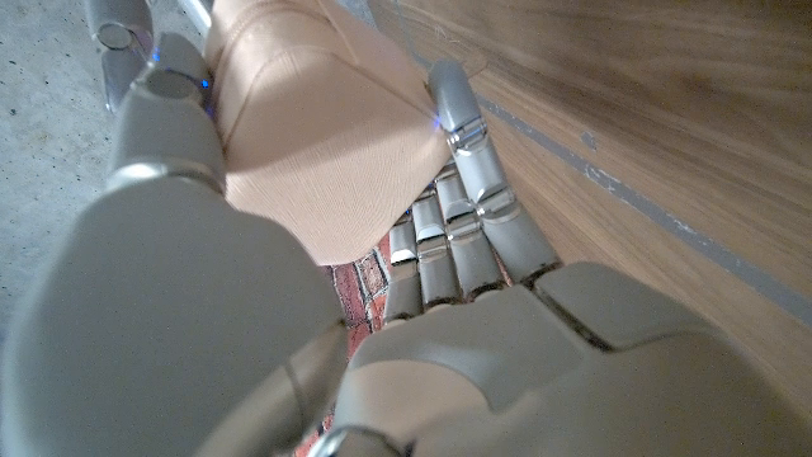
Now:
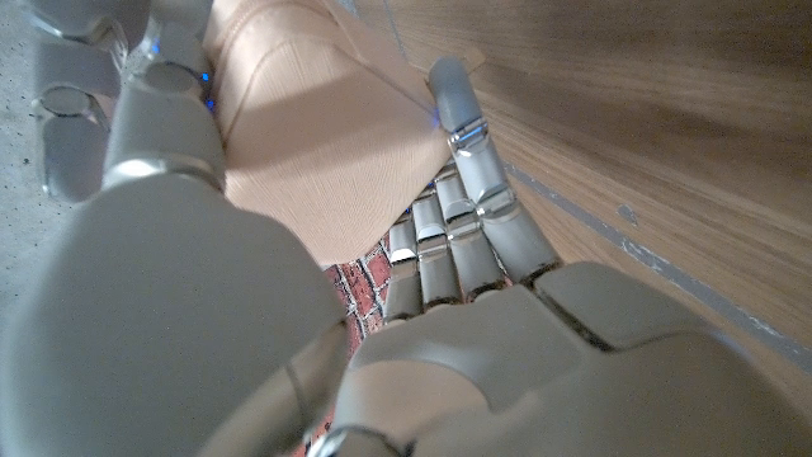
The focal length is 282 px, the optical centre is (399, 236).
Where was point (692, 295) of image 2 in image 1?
[636, 209]
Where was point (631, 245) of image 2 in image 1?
[592, 170]
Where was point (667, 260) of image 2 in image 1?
[619, 180]
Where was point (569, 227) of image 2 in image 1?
[544, 161]
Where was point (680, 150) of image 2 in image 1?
[627, 73]
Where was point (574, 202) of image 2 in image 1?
[547, 135]
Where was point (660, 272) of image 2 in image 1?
[613, 192]
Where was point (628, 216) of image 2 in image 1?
[589, 142]
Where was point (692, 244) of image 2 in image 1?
[636, 161]
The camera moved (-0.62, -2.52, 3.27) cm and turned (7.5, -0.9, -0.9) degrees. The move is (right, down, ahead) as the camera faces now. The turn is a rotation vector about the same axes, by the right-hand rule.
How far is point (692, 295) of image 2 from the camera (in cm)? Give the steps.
Same point in image 1: (636, 209)
Lens distortion: small
Without the rotation = (636, 209) rotated by (-7.5, 0.9, 0.9) degrees = (643, 250)
Shift in x = 643 − 692 = -49 px
Pixels from centre = 643 − 399 = 244 px
Depth = (focal length × move right − pixels from centre × move ahead) ÷ shift = (282 × (-0.62) − 244 × 3.27) ÷ (-49) = (-174.84 − 797.88) ÷ (-49) = -972.72 ÷ (-49) = 19.9 cm
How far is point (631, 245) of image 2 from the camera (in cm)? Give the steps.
Same point in image 1: (592, 170)
Lens distortion: small
Without the rotation = (592, 170) rotated by (-7.5, 0.9, 0.9) degrees = (595, 211)
Shift in x = 595 − 631 = -36 px
Pixels from centre = 595 − 399 = 196 px
Depth = (focal length × move right − pixels from centre × move ahead) ÷ shift = (282 × (-0.62) − 196 × 3.27) ÷ (-36) = (-174.84 − 640.92) ÷ (-36) = -815.76 ÷ (-36) = 22.7 cm
